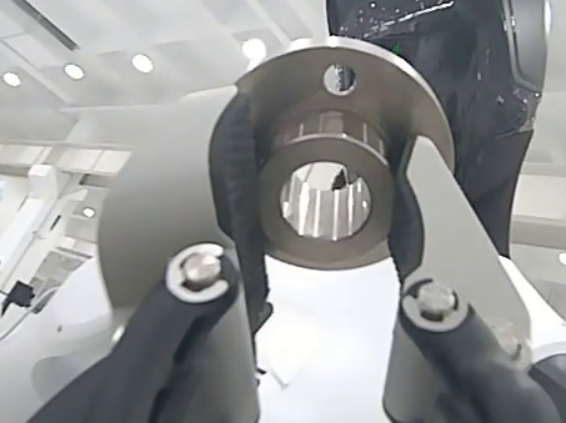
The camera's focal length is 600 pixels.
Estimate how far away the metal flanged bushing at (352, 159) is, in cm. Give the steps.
Physical size ≈ 5.1 cm
Edges: (332, 37), (370, 263)
Size in the image = √((370 - 332)² + (263 - 37)²) = 229 px
Depth = focal length · physical size / size in the image = 600 · 5.1 / 229 = 13.4 cm
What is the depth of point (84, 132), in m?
8.286
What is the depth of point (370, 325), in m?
0.330
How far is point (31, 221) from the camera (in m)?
7.439
